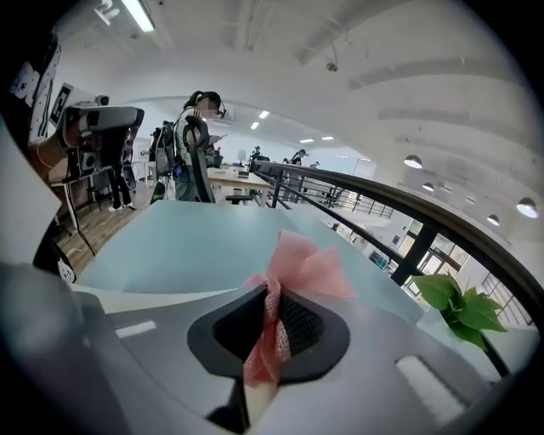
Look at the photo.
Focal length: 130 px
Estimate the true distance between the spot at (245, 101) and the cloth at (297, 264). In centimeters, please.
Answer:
Approx. 321.7 centimeters.
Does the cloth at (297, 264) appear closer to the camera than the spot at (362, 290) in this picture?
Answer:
Yes.
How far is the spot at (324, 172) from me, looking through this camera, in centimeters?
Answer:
Approx. 75.4 centimeters.
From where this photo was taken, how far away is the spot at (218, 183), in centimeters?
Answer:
Approx. 124.7 centimeters.
